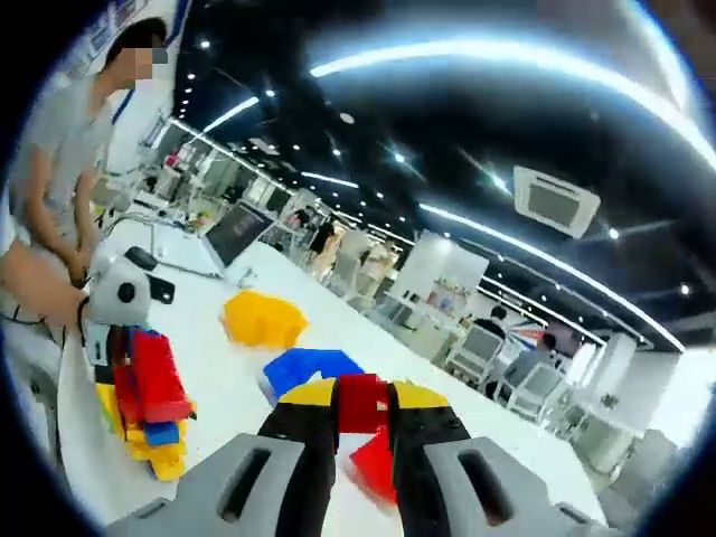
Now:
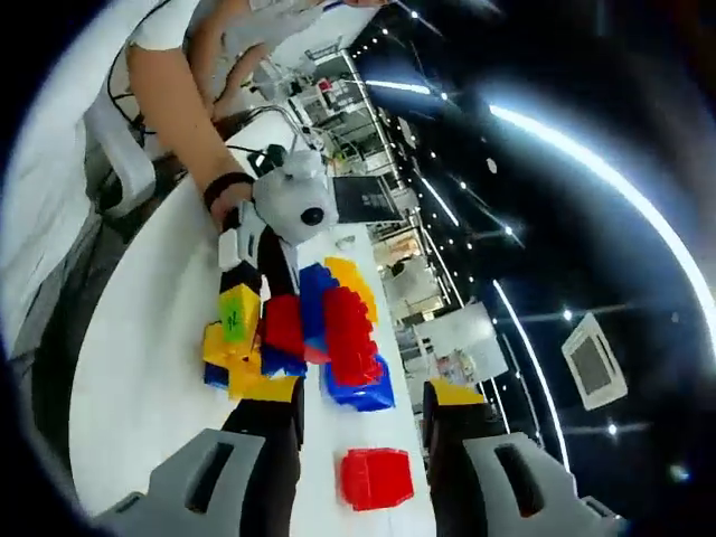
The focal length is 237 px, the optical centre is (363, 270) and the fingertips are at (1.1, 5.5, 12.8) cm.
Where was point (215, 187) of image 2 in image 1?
[79, 323]
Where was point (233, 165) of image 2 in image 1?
[81, 296]
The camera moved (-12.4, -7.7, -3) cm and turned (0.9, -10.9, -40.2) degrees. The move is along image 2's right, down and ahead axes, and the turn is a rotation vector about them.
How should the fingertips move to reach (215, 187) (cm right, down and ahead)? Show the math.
Match in image 1: (79, 323)
Lens distortion: too large to triangulate
Estimated depth ≈ 21.9 cm
Right of the camera ≈ -16.9 cm
Down from the camera ≈ -9.5 cm
Offset = (right, down, depth) - fingertips = (-16.9, -9.5, 21.9) - (1.1, 5.5, 12.8) = (-18.0, -15.0, 9.1) cm
Is that point where the fingertips would close? no
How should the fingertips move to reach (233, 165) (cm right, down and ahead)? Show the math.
Match in image 1: (81, 296)
Lens distortion: too large to triangulate
Estimated depth ≈ 23.3 cm
Right of the camera ≈ -15.7 cm
Down from the camera ≈ -12.8 cm
Offset = (right, down, depth) - fingertips = (-15.7, -12.8, 23.3) - (1.1, 5.5, 12.8) = (-16.8, -18.3, 10.5) cm
Is that point where the fingertips would close? no
